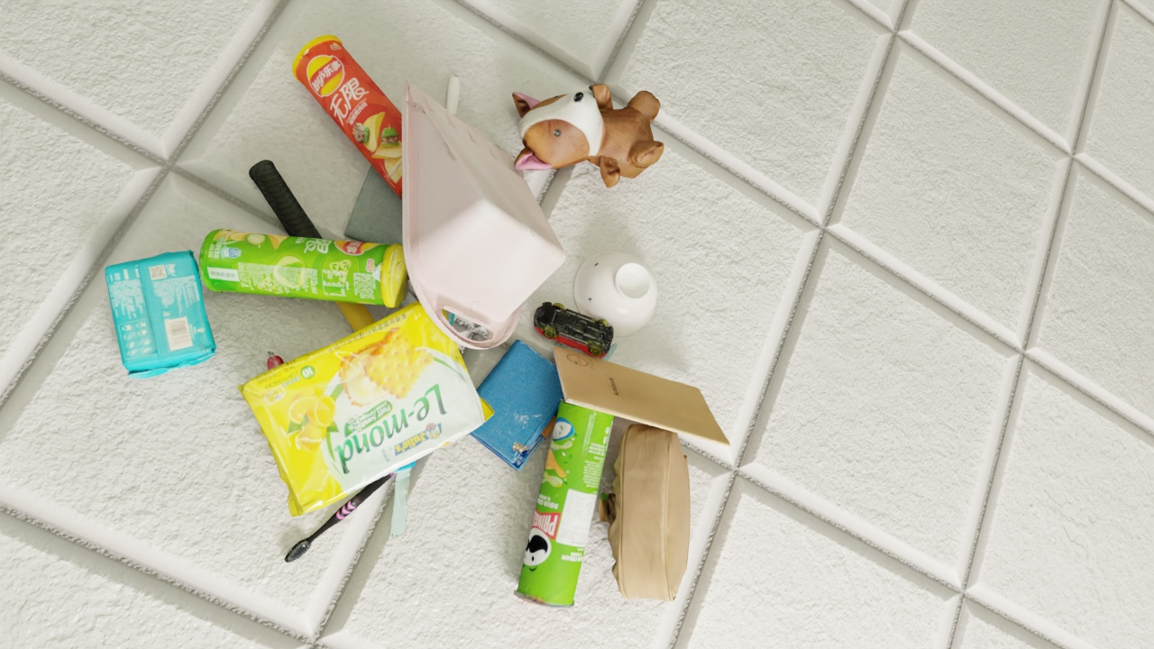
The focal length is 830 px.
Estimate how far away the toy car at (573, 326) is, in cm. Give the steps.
Endpoints: (534, 313), (612, 343)
True size ≈ 10.8 cm
Apparent size = sqrt((612 - 534)^2 + (343 - 313)^2) = 84 px
Distance = focal length * true size / apparent size = 830 * 10.8 / 84 = 106.7 cm
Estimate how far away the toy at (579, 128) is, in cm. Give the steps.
Endpoints: (522, 144), (663, 144)
True size ≈ 18.4 cm
Apparent size = 663 - 522 = 141 px
Distance = focal length * true size / apparent size = 830 * 18.4 / 141 = 108.3 cm
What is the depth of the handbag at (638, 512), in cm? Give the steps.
Endpoints: (644, 424), (644, 598)
True size ≈ 21.0 cm
Apparent size = 598 - 424 = 174 px
Distance = focal length * true size / apparent size = 830 * 21.0 / 174 = 100.2 cm
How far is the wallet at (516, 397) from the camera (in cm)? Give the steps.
Endpoints: (551, 361), (486, 447)
True size ≈ 13.2 cm
Apparent size = sqrt((551 - 486)^2 + (447 - 361)^2) = 108 px
Distance = focal length * true size / apparent size = 830 * 13.2 / 108 = 101.4 cm
